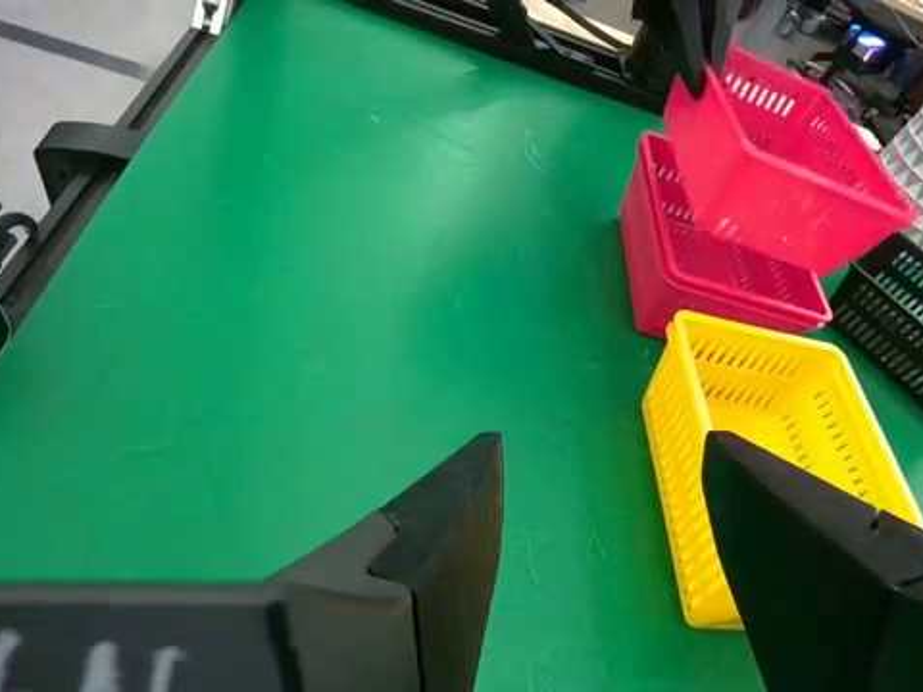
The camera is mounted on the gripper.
- How far is the black basket at pixel <897, 314> laterally from where the fingertips are? No need to be exact.
- right by 237 millimetres
- how much left or right till im lined up with the yellow basket at pixel <756, 383>
No need to be exact.
- right by 109 millimetres
- Sideways, where's the red basket at pixel <729, 291> compared to the fingertips? No need to be exact.
- right by 93 millimetres
- How far forward, along the gripper's axis, is the red basket at pixel <729, 291> from the tips of the jaws? No need to be exact.
- 244 millimetres
- How much more forward travel do the fingers need to be level with the black basket at pixel <897, 314>? No need to be exact.
- 324 millimetres
